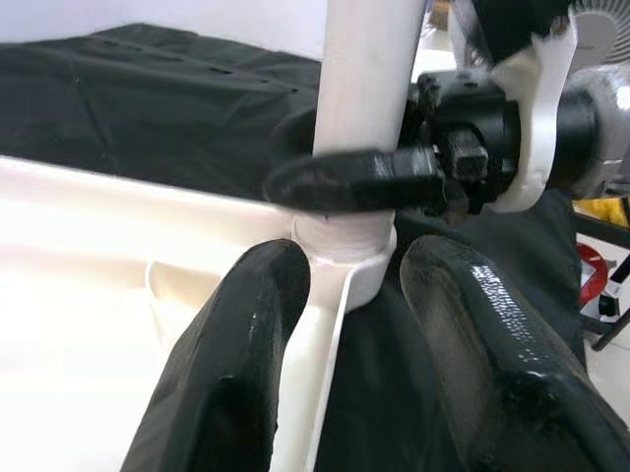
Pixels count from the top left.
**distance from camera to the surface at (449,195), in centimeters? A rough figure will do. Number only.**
16

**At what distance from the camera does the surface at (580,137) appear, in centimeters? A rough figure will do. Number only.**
16

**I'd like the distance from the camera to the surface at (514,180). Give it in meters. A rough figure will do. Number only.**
0.16

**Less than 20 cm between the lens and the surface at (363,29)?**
yes

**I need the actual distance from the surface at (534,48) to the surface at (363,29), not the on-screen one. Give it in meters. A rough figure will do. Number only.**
0.06

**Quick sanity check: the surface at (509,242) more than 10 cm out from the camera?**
yes

